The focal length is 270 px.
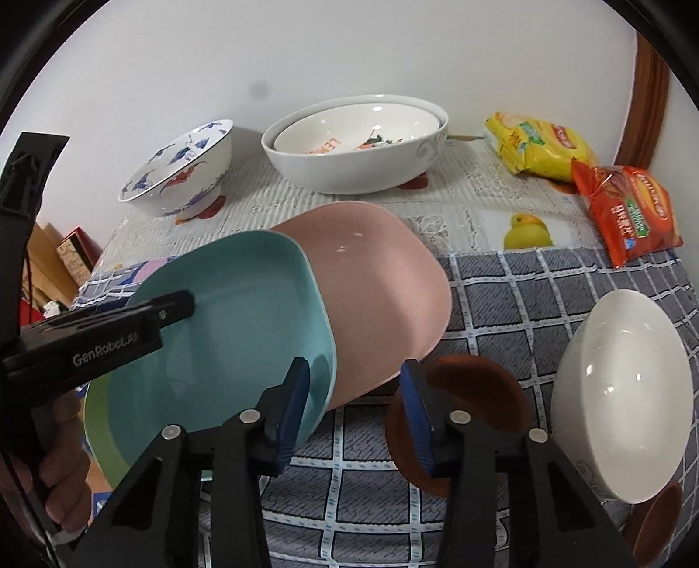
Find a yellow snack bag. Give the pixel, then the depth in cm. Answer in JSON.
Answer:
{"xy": [538, 149], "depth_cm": 21.7}

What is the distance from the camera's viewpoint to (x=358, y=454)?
0.133 meters

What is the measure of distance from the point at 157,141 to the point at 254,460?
0.505m

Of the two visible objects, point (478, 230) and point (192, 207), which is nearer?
point (478, 230)

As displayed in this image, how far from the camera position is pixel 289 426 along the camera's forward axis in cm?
7.7

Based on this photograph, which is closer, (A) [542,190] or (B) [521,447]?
(B) [521,447]

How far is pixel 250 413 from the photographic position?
0.075 meters

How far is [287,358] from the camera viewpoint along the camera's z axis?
135 millimetres

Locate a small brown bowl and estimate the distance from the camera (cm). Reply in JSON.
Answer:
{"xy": [472, 398], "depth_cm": 12.6}

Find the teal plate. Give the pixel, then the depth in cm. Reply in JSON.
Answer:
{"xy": [227, 332], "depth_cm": 14.9}

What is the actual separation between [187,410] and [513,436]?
16.1 centimetres

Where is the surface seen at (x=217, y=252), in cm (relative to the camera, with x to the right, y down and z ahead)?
(-9.0, -2.9, 15.9)

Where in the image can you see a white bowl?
[625, 406]

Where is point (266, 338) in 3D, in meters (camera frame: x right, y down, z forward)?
(-0.049, 0.023, 0.143)

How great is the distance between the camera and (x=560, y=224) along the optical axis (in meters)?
0.201

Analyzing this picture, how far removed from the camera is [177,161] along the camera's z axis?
0.312 meters

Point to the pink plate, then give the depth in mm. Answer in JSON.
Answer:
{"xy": [376, 297], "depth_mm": 179}

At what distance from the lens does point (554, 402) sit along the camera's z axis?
10.7cm

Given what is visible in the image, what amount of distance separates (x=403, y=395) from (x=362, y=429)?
0.181 ft

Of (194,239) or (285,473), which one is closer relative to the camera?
(285,473)

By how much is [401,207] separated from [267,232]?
0.126 m

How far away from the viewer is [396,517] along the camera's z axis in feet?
0.339
